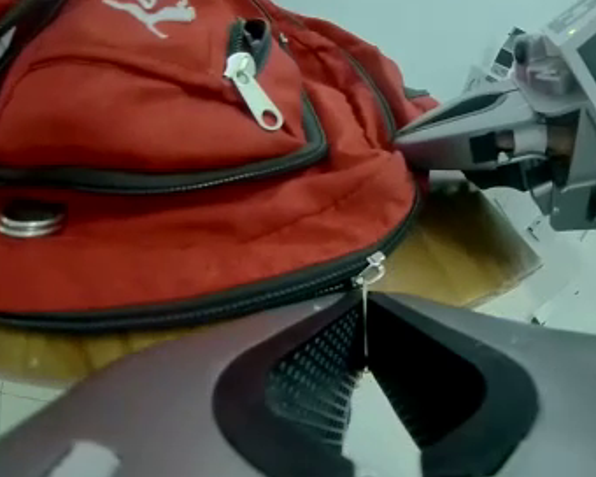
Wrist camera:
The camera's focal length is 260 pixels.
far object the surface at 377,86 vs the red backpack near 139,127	the surface at 377,86
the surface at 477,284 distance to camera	5.6 inches
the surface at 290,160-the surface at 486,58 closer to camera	the surface at 290,160
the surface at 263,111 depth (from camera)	4.9 inches
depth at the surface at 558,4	23.8 inches
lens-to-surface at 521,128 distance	4.3 inches
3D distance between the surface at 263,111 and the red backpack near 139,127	2.3 inches
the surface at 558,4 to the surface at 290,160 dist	72.1 inches
